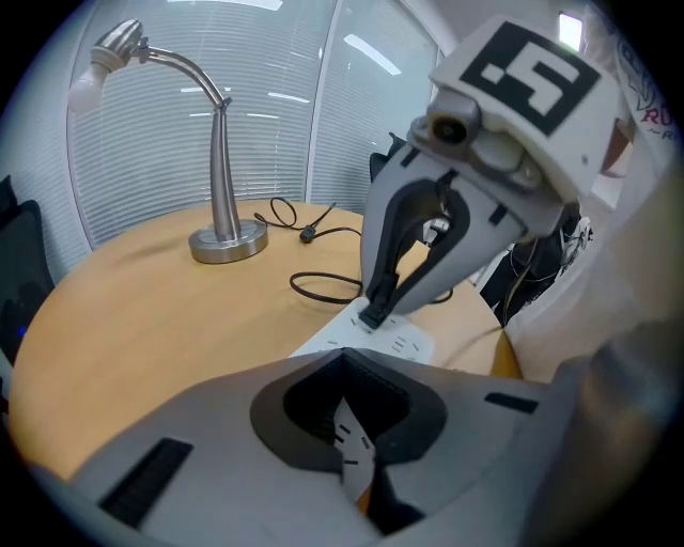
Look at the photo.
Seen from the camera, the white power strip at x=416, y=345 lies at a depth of 0.127 m.
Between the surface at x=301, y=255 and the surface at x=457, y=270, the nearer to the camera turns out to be the surface at x=457, y=270.
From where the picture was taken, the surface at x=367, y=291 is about 0.112 m away.
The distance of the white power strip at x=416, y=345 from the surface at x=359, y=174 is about 1.088 m.
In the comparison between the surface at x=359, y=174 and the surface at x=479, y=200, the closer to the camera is the surface at x=479, y=200.
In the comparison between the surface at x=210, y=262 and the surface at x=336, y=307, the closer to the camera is the surface at x=336, y=307.
